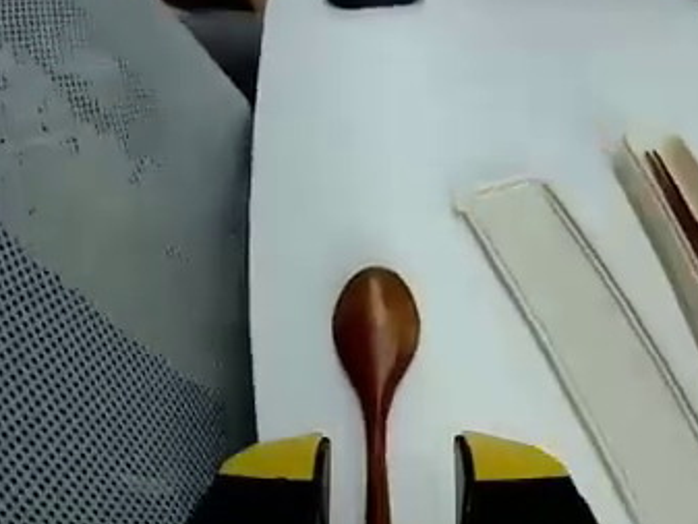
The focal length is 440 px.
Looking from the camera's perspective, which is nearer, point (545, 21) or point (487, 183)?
point (487, 183)

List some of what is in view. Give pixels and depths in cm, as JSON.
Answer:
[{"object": "table", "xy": [527, 92], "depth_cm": 28.9}, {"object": "wooden spoon", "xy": [373, 444], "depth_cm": 17.6}, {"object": "lid", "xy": [599, 359], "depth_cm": 18.4}]

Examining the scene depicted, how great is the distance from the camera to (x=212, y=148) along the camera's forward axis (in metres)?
0.27

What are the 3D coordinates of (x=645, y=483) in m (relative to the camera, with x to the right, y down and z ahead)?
(0.133, 0.105, 0.148)

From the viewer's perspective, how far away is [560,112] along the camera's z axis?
275 mm

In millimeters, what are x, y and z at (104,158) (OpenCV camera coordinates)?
(-113, -46, 175)

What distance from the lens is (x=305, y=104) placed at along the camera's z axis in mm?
305

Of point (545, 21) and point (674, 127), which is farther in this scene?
point (545, 21)

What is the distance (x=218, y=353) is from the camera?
224 mm

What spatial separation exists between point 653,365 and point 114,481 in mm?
246

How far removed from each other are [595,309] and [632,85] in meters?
0.22

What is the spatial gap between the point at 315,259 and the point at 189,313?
0.239ft

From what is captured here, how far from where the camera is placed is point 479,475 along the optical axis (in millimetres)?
86

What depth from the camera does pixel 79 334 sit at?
14.3 centimetres

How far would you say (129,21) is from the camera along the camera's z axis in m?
0.20

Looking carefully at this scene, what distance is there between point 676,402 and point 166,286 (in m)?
0.26

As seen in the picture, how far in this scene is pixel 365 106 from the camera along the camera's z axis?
29.6cm

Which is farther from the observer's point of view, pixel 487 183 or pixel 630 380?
pixel 487 183
